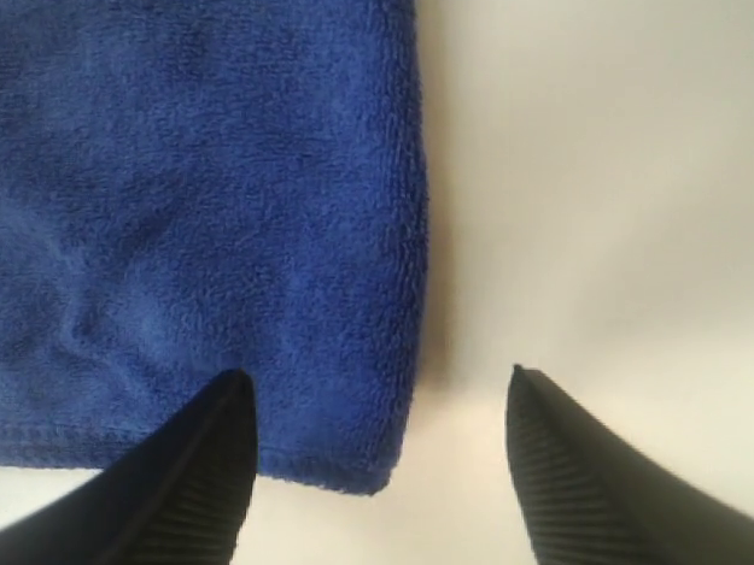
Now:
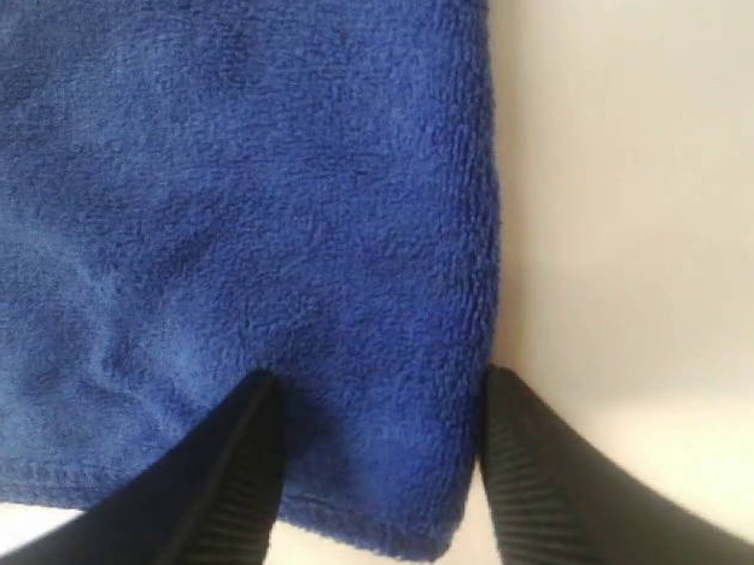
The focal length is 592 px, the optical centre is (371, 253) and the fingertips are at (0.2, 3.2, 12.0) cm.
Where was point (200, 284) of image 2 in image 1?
[162, 256]
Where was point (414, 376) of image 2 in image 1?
[354, 333]
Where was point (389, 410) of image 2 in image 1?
[333, 364]
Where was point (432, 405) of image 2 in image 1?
[370, 357]
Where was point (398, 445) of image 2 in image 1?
[342, 393]
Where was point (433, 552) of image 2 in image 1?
[372, 486]
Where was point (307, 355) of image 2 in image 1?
[259, 320]
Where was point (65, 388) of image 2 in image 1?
[38, 354]
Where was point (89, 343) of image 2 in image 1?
[60, 313]
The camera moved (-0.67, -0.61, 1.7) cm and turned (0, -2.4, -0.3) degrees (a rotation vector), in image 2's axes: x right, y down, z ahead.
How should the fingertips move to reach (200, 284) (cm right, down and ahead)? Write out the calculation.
Same point in image 1: (162, 256)
Lens distortion: small
Without the rotation = (162, 256) rotated by (0, 2.4, 0.3) degrees = (189, 255)
Disparity in y = 255 - 284 = -29 px
Pixels from centre = 255 - 253 = 2 px
Depth = (focal length × move down - pixels from centre × move ahead) / disparity = (592 × (-0.61) - 2 × 1.7) / (-29) = (-361.12 - 3.4) / (-29) = -364.52 / (-29) = 12.6 cm
Right of the camera = (x - centre x) × depth / focal length = (200 - 371) × 12.6 / 592 = -3.6 cm
Down from the camera = (y - centre y) × depth / focal length = (284 - 253) × 12.6 / 592 = 0.7 cm
Offset = (right, down, depth) - fingertips = (-3.6, 0.7, 12.6) - (0.2, 3.2, 12.0) = (-3.8, -2.5, 0.6) cm
Is that point where the fingertips would close? no
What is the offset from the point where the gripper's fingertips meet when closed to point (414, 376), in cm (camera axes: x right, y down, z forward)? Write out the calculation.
Same point in image 1: (354, 333)
Lens distortion: small
Without the rotation = (354, 333) rotated by (0, 2.4, 0.3) degrees = (378, 333)
Disparity in y = 333 - 376 = -43 px
Pixels from centre = 333 - 253 = 80 px
Depth = (focal length × move down - pixels from centre × move ahead) / disparity = (592 × (-0.61) - 80 × 1.7) / (-43) = (-361.12 - 136) / (-43) = -497.12 / (-43) = 11.6 cm
Right of the camera = (x - centre x) × depth / focal length = (414 - 371) × 11.6 / 592 = 0.8 cm
Down from the camera = (y - centre y) × depth / focal length = (376 - 253) × 11.6 / 592 = 2.4 cm
Offset = (right, down, depth) - fingertips = (0.8, 2.4, 11.6) - (0.2, 3.2, 12.0) = (0.6, -0.8, -0.4) cm
Is that point where the fingertips would close? yes
